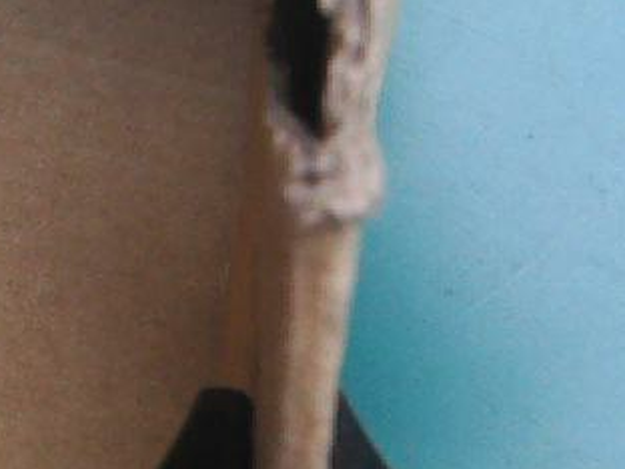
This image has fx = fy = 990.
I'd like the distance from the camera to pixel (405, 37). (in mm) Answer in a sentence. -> The depth is 223 millimetres.
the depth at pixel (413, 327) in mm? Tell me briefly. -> About 224 millimetres from the camera.
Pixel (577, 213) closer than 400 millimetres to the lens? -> yes
